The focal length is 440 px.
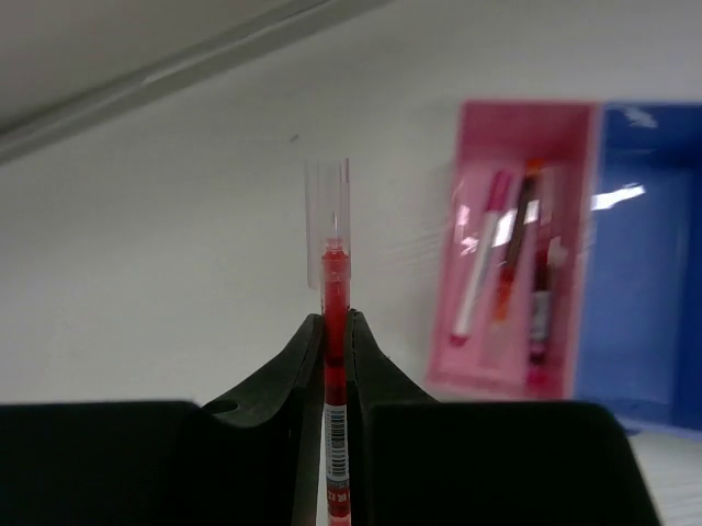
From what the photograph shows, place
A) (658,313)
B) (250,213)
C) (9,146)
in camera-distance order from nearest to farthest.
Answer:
(658,313)
(250,213)
(9,146)

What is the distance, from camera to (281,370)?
9.3cm

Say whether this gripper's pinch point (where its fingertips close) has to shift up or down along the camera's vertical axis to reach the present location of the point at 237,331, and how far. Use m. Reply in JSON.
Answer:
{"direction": "down", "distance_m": 0.033}

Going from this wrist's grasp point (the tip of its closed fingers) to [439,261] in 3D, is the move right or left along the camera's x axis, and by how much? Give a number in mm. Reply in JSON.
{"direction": "right", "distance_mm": 67}

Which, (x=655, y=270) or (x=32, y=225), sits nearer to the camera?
(x=655, y=270)

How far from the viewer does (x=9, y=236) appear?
1.398 ft

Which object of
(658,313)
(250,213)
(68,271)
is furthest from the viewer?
(68,271)

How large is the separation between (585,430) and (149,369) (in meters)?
0.388

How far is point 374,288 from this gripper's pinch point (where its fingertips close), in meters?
0.172

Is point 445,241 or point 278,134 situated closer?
point 445,241

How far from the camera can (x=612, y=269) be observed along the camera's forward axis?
0.275 m

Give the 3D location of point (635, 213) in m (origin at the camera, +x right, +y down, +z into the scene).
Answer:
(0.181, -0.034, 0.275)

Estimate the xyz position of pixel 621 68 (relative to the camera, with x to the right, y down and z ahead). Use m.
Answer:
(0.183, -0.135, 0.293)

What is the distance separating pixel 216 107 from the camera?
0.378m

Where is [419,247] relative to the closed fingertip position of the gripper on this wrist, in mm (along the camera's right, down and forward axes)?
(53, -33, 166)

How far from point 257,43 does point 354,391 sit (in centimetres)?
37.6

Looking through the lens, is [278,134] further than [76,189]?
No

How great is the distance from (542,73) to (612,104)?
0.098m

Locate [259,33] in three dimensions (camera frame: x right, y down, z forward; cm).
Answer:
(-8.2, -20.4, 37.7)

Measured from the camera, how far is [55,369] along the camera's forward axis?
1.278 feet

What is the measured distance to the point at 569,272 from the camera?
0.238m

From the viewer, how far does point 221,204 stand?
0.364 m

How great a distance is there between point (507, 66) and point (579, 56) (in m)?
0.048

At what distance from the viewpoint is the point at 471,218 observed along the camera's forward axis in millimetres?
301

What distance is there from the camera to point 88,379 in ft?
1.242

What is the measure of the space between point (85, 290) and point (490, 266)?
0.352 metres

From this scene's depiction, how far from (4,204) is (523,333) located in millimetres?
500
